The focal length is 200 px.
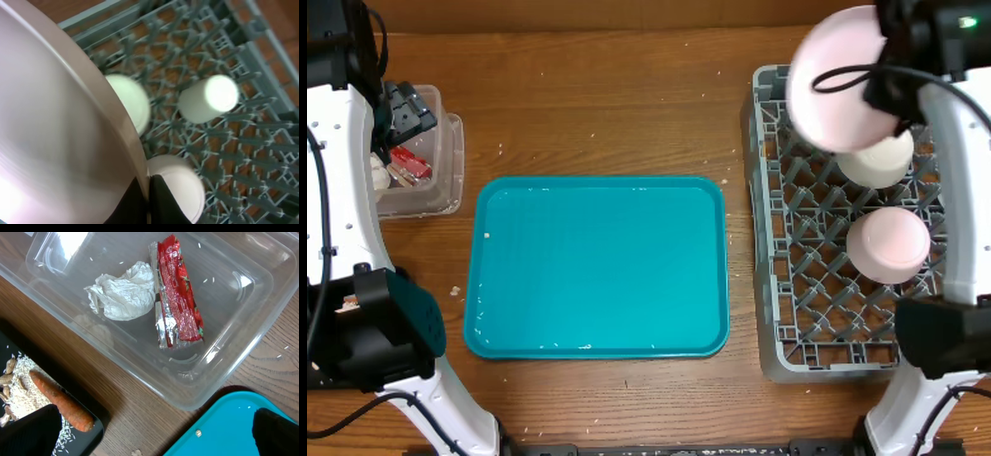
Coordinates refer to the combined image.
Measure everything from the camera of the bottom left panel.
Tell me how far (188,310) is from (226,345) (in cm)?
8.5

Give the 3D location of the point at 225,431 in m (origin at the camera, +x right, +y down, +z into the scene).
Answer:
(0.109, 0.125, 0.284)

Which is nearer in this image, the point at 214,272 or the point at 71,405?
the point at 214,272

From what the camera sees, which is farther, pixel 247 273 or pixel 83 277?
pixel 83 277

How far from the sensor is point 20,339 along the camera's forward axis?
0.331 m

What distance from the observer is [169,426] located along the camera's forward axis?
0.300 metres

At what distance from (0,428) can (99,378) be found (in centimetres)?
19.5

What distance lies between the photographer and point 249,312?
0.272 m

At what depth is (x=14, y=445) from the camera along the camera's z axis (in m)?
0.068

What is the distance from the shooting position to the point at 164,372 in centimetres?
29.3

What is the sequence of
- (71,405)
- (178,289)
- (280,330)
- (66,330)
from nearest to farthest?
(178,289) → (280,330) → (71,405) → (66,330)

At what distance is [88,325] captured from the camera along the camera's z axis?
11.70 inches

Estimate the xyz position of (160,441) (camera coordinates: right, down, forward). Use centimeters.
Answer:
(1.7, 14.7, 30.4)

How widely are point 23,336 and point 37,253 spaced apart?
0.133 meters

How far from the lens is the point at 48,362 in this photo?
1.077ft

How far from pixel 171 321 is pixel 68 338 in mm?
172

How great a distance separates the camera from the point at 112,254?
0.300 meters
